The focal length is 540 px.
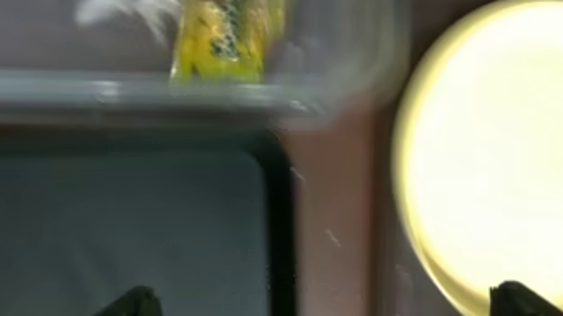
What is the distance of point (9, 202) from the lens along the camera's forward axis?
25.7 cm

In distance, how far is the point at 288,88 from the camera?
27.1 cm

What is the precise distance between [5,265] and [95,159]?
6.1 centimetres

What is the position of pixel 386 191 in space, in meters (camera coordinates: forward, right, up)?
(0.282, 0.056, -0.017)

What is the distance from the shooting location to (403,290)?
285mm

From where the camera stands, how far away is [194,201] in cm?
26.9

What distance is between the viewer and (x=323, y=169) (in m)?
0.280

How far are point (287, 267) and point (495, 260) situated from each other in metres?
0.115

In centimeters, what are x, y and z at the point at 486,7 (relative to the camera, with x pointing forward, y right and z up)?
(29.0, 11.5, 8.5)

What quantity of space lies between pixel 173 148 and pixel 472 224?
16.3 centimetres

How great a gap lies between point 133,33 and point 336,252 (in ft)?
0.489

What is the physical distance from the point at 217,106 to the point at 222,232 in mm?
62

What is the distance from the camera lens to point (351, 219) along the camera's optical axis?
283 mm

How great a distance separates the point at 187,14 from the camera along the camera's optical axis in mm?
242

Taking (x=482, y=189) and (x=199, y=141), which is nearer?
(x=199, y=141)

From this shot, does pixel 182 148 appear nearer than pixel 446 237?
Yes

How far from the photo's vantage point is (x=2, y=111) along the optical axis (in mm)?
253

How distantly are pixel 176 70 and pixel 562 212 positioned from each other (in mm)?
225

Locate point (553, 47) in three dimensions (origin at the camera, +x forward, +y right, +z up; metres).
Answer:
(0.292, 0.156, 0.063)

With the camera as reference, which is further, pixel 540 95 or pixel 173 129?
pixel 540 95

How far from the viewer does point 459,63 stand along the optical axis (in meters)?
0.280
